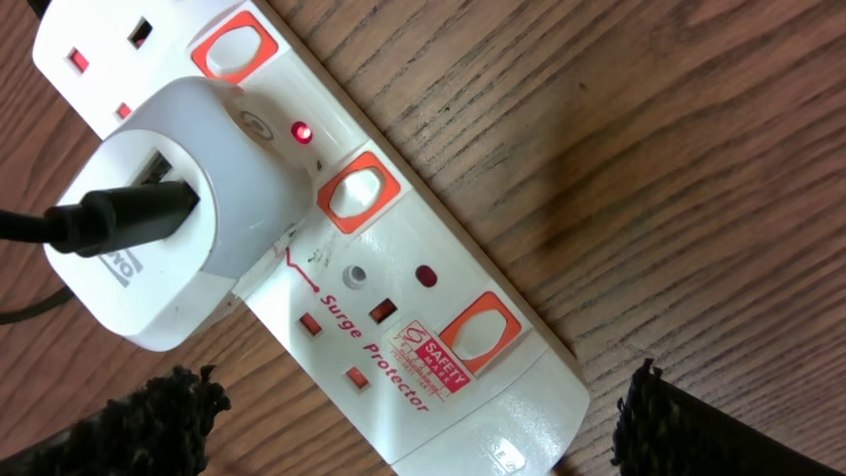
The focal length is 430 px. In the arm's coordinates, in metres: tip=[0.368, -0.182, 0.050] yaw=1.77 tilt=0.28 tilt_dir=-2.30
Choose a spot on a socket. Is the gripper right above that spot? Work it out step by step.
Socket: at (397, 317)
Where the gripper would land: (437, 332)
Gap right in the picture: about -0.013 m
Gap up in the picture: about 0.004 m
Picture right, in the arm's axes = (cos(yaw), sin(yaw)) = (cos(1.77), sin(1.77)) = (-0.198, 0.980)
Picture up, in the arm's axes = (-sin(yaw), cos(yaw)) = (-0.980, -0.198)
Move = gap right * picture right + gap up * picture up = -0.013 * (-0.198, 0.980) + 0.004 * (-0.980, -0.198) = (-0.001, -0.014) m
Target = tip + move = (0.368, -0.182) + (-0.001, -0.014) = (0.367, -0.196) m
Length of the move = sqrt((-0.001)^2 + (-0.014)^2) = 0.014 m
Lined up (within 0.02 m)? 0.014 < 0.02, so yes
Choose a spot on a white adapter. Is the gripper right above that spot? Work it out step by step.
White adapter: at (180, 238)
Where the gripper would land: (437, 332)
Gap right in the picture: about -0.054 m
Gap up in the picture: about 0.033 m
Picture right, in the arm's axes = (cos(yaw), sin(yaw)) = (cos(1.77), sin(1.77)) = (-0.198, 0.980)
Picture up, in the arm's axes = (-sin(yaw), cos(yaw)) = (-0.980, -0.198)
Move = gap right * picture right + gap up * picture up = -0.054 * (-0.198, 0.980) + 0.033 * (-0.980, -0.198) = (-0.022, -0.059) m
Target = tip + move = (0.368, -0.182) + (-0.022, -0.059) = (0.346, -0.241) m
Length of the move = sqrt((-0.022)^2 + (-0.059)^2) = 0.063 m
Lined up (within 0.02 m)? 0.063 >= 0.02, so no
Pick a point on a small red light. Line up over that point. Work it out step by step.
Small red light: at (303, 132)
Where the gripper would land: (437, 332)
Gap right in the picture: about -0.040 m
Gap up in the picture: about 0.057 m
Picture right, in the arm's axes = (cos(yaw), sin(yaw)) = (cos(1.77), sin(1.77)) = (-0.198, 0.980)
Picture up, in the arm's axes = (-sin(yaw), cos(yaw)) = (-0.980, -0.198)
Move = gap right * picture right + gap up * picture up = -0.040 * (-0.198, 0.980) + 0.057 * (-0.980, -0.198) = (-0.048, -0.050) m
Target = tip + move = (0.368, -0.182) + (-0.048, -0.050) = (0.320, -0.232) m
Length of the move = sqrt((-0.048)^2 + (-0.050)^2) = 0.069 m
Lined up to begin with (within 0.02 m)? 0.069 >= 0.02, so no
